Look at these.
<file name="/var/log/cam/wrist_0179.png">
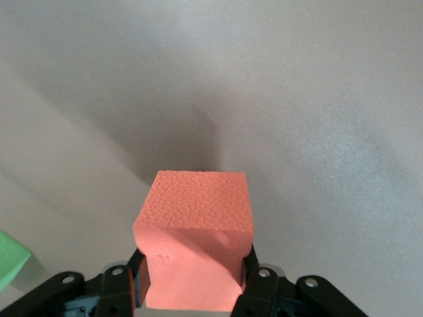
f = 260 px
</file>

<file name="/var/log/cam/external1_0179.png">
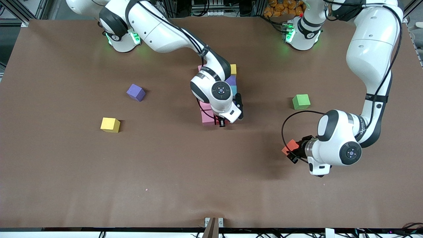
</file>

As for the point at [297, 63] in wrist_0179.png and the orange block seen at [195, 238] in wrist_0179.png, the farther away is the point at [297, 63] in wrist_0179.png.
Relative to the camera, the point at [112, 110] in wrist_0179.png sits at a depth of 8.5 inches.
